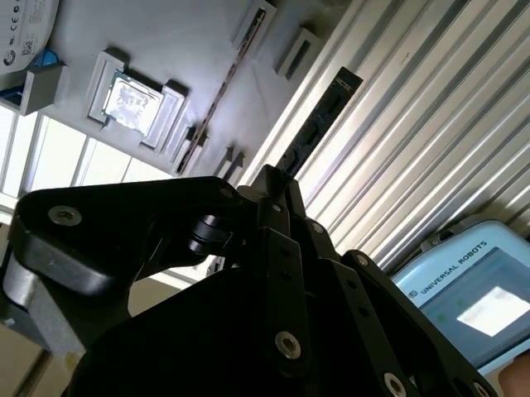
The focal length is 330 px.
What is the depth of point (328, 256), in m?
0.107
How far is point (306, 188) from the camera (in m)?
0.310
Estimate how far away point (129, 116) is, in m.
0.254
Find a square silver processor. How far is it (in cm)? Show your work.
Position in the image: (133, 103)
Opposite edges: (121, 124), (141, 83)
Span in the image = √((141 − 121)² + (124 − 83)²) = 46 px
Actual span ≈ 3.6 cm
Depth = focal length × actual span ÷ span in the image = 330 × 3.6 ÷ 46 = 25.8 cm
